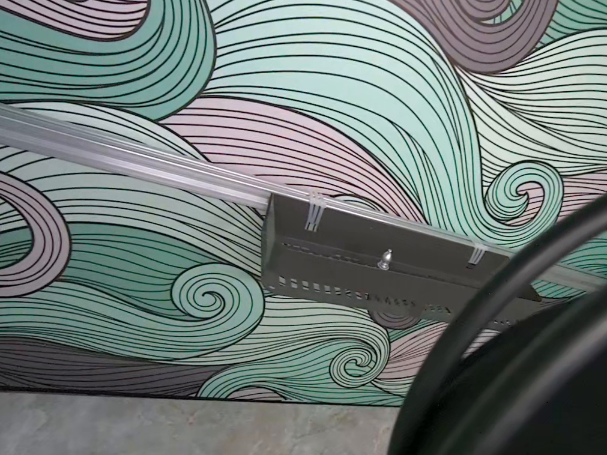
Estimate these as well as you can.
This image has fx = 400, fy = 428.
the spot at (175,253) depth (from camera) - 0.638 metres
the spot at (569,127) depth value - 0.576 metres
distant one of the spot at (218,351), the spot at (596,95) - The spot at (218,351)
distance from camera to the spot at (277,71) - 0.526 metres
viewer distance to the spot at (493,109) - 0.558 metres
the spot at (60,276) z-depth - 0.639 metres
